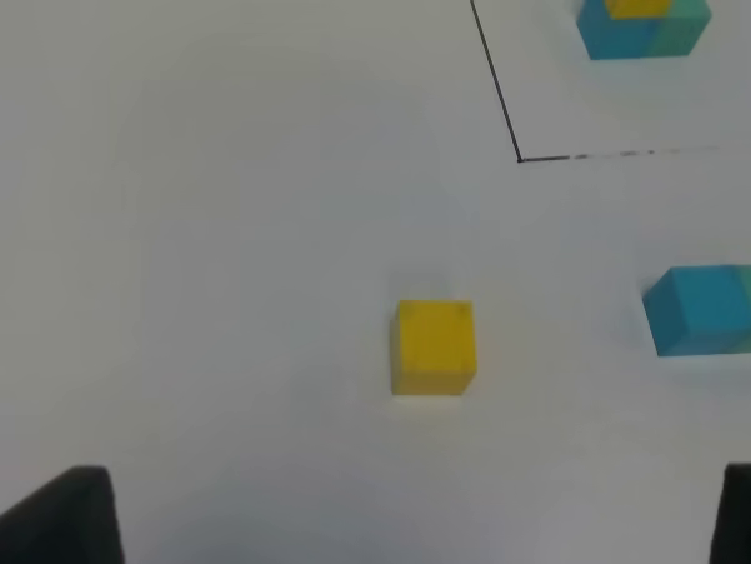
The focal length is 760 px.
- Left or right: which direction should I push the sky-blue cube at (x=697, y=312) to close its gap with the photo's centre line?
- left
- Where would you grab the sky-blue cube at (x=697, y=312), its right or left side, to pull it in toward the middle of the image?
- left
